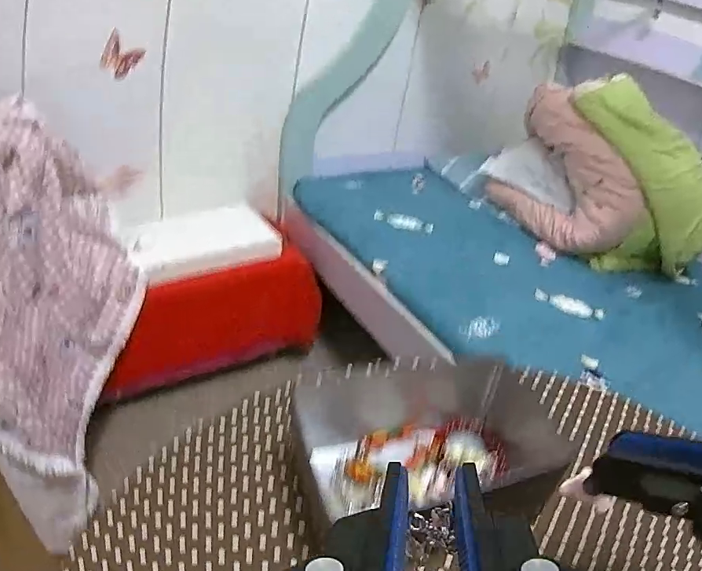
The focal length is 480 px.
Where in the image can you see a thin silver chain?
(430, 532)

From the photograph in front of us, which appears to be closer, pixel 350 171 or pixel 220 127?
pixel 220 127

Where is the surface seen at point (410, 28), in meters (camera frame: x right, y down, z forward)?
(0.160, -0.853, 1.426)

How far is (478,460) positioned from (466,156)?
1.585 meters

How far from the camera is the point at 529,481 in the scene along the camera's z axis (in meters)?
0.225

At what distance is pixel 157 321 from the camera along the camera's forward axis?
1131mm

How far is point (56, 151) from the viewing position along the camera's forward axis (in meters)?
0.891

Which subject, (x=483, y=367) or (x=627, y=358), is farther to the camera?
(x=627, y=358)

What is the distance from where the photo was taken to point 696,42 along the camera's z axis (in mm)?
1252

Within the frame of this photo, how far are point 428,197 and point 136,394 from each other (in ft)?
3.491

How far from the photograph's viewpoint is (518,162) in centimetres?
141.3

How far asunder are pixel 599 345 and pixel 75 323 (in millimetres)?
1154

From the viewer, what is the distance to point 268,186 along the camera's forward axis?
4.952ft

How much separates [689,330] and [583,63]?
48.74 inches

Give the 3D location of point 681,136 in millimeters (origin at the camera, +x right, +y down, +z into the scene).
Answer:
(967, -498, 1165)

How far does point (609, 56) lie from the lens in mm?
1546

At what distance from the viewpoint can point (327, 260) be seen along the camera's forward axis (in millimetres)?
1305

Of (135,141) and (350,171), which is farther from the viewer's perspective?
(350,171)
